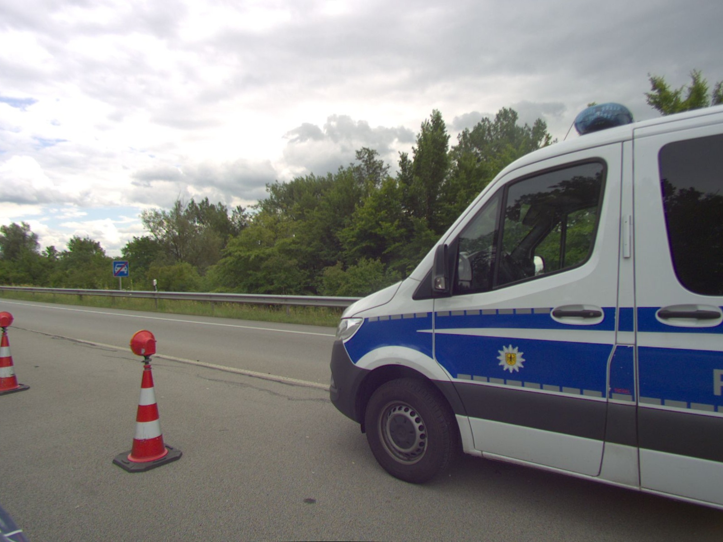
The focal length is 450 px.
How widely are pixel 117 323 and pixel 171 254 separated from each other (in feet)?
125

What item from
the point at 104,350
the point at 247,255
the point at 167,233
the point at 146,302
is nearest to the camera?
the point at 104,350

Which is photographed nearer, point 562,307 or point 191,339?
point 562,307

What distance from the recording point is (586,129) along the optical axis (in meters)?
2.90

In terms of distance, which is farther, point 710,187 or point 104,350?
point 104,350

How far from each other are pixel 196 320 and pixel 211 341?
202 inches

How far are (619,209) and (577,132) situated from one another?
0.53 metres

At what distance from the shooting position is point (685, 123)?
2.41 metres

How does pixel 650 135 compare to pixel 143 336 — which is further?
pixel 143 336

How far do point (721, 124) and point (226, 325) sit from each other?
41.4ft

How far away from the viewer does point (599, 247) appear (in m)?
2.54

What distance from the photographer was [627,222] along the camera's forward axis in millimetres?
2503

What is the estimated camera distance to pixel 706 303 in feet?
7.51

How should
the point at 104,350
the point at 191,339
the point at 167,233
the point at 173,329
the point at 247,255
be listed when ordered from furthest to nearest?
the point at 167,233
the point at 247,255
the point at 173,329
the point at 191,339
the point at 104,350

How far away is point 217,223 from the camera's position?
245ft

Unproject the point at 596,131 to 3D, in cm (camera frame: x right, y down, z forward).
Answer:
(133, -77, 264)

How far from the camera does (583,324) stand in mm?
2554

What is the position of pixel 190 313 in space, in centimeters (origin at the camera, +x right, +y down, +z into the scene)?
(-645, 154, 1658)

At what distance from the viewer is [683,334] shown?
230cm

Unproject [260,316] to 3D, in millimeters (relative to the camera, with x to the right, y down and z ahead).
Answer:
(-3664, 1597, 15982)

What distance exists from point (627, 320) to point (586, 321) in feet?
0.62

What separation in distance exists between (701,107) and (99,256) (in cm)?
5937

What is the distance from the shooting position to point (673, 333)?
2325mm
